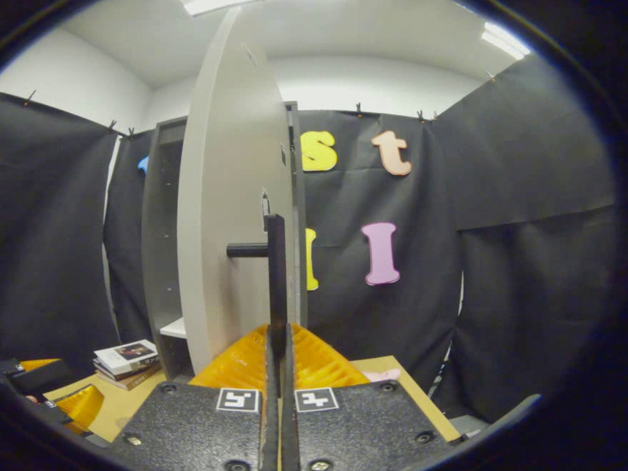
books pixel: (126,357)
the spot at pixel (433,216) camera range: 94.7 cm
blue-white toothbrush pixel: not in the image
